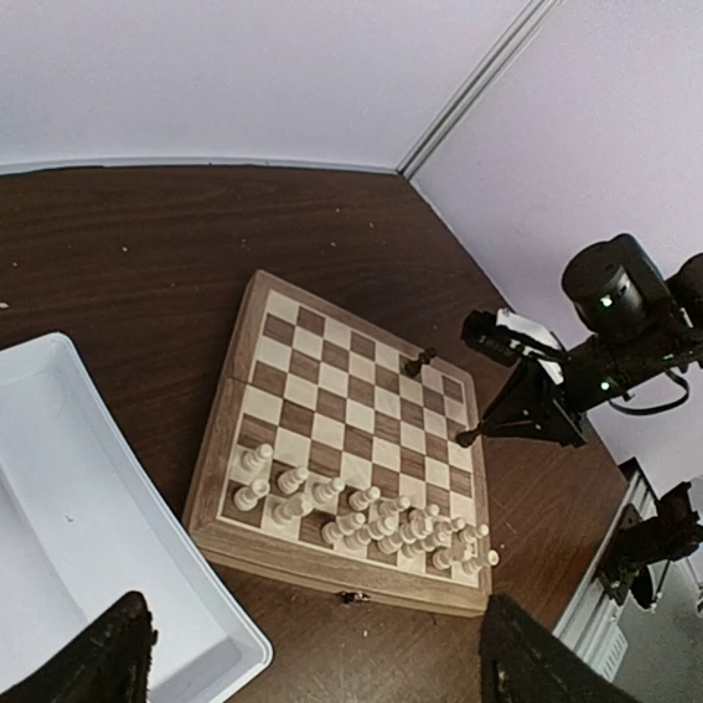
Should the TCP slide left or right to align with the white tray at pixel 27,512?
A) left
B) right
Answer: A
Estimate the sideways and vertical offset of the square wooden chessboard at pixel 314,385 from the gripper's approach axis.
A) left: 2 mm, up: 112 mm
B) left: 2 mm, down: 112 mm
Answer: B
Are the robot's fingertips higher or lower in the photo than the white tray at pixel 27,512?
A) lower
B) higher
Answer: A
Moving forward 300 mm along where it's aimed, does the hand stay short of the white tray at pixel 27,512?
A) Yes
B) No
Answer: B
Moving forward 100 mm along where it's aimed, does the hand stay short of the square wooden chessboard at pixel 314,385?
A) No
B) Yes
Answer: B
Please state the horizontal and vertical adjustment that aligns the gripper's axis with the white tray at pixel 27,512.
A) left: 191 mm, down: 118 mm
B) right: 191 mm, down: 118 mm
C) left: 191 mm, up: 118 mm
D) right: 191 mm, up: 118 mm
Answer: A
